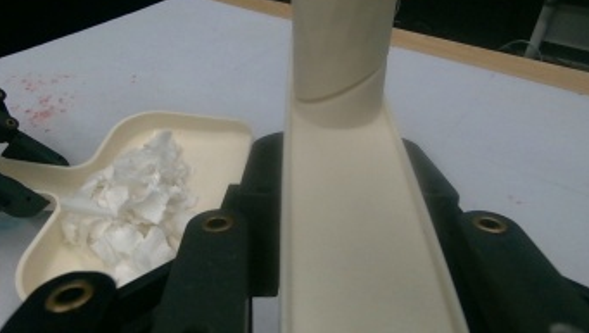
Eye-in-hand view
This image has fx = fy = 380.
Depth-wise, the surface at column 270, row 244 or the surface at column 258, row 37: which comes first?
The surface at column 270, row 244
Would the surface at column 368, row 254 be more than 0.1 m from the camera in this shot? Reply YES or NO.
NO
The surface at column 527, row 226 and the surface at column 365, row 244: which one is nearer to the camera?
The surface at column 365, row 244
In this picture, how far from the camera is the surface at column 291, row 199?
0.080 m
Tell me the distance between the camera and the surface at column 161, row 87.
0.397 m
